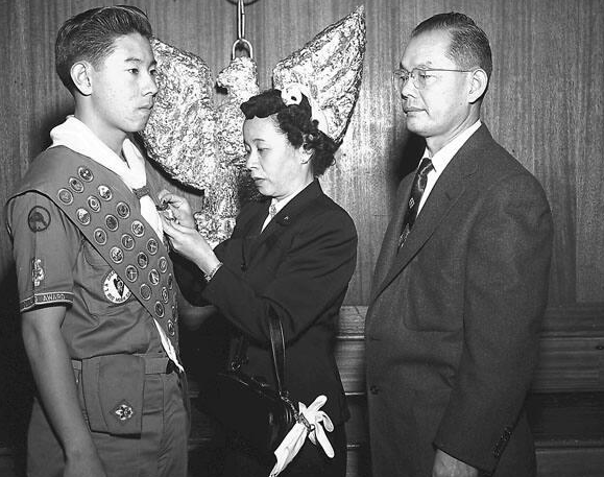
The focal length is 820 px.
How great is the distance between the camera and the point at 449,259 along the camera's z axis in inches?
61.9

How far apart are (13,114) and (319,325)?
1860 mm

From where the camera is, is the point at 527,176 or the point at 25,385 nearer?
the point at 527,176

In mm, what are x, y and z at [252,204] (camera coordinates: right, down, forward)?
(-123, -86, 2049)

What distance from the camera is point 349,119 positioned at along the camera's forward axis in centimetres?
315

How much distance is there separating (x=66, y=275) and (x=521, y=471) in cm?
93

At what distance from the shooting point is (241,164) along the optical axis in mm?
2947

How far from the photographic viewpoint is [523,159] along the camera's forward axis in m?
3.19

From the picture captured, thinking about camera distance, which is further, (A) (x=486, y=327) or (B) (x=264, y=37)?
(B) (x=264, y=37)

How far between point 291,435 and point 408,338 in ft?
0.98

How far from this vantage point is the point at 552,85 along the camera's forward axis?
3.16 m

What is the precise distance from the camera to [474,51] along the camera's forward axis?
5.42 ft

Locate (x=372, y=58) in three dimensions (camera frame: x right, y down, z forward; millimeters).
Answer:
(269, -682, 3133)

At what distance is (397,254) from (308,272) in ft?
0.64

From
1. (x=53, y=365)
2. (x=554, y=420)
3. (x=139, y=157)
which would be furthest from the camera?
(x=554, y=420)

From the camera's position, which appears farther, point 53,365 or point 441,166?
point 441,166

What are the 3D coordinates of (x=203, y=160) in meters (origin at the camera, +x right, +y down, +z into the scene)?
(-0.36, -0.28, 2.98)

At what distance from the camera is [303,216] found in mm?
1797

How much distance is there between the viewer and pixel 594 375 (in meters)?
3.14

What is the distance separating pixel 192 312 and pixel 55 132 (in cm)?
162

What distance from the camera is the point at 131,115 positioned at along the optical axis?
1.58m

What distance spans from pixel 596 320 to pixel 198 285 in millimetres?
1929

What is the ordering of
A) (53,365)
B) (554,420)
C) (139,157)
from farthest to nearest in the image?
(554,420) → (139,157) → (53,365)
